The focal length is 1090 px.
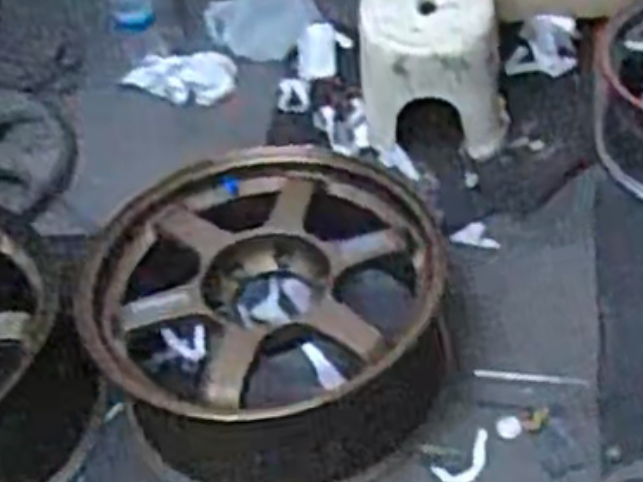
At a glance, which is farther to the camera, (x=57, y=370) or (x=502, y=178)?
(x=502, y=178)

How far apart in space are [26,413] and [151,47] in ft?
2.66

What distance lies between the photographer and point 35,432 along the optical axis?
1.54 metres

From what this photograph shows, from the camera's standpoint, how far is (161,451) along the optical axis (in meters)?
1.56

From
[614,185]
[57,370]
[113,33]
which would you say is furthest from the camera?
[113,33]

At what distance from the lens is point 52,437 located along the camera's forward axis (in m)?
1.54

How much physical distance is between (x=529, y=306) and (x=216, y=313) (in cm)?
57.8

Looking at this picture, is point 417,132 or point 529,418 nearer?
point 529,418

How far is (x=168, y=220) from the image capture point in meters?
1.62

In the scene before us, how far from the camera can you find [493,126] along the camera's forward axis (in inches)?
78.87

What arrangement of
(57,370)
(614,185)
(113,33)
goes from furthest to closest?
(113,33) > (614,185) > (57,370)

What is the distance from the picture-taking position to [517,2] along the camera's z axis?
94.54 inches

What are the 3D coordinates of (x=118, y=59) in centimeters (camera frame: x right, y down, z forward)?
(-34.9, -31.9, 207.1)

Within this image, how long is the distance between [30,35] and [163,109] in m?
0.25

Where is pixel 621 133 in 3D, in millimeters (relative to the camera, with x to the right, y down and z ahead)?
(538, -196, 1918)

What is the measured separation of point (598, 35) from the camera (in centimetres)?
213.0

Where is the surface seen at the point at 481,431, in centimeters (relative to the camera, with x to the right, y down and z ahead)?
(22.8, 27.2, 153.7)

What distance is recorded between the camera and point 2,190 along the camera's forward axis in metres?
1.88

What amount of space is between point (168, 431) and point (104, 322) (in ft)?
0.62

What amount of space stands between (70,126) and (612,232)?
987 millimetres

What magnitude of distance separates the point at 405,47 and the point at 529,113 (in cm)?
30.7

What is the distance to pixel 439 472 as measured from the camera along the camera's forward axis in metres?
1.51
